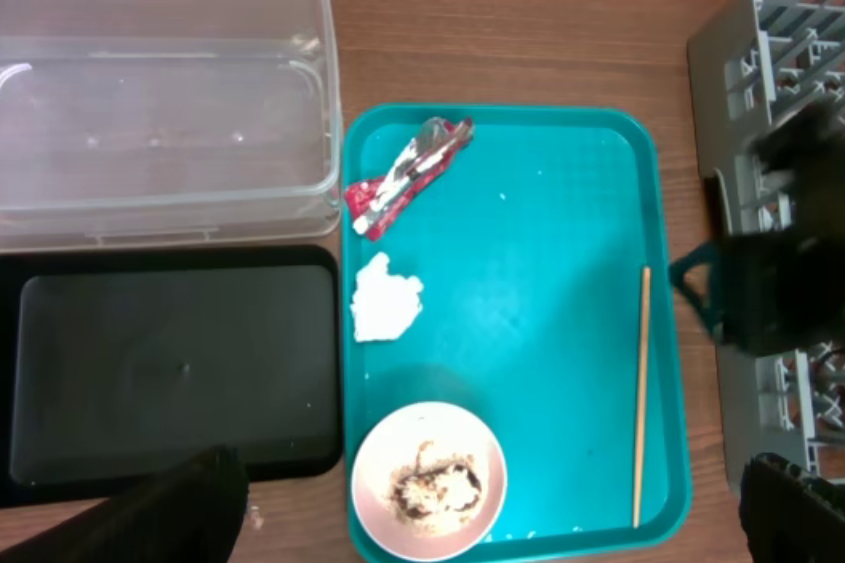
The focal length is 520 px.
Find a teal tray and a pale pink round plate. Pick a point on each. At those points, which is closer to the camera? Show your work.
Teal tray: pixel (528, 237), depth ≈ 49.8 cm
Pale pink round plate: pixel (436, 423), depth ≈ 43.4 cm
Compare the depths: 43.4 < 49.8
Closer to the camera: pale pink round plate
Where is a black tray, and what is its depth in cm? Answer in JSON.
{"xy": [162, 357], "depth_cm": 43.1}
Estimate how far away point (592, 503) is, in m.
0.470
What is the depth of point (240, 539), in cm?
42.2
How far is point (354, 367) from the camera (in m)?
0.448
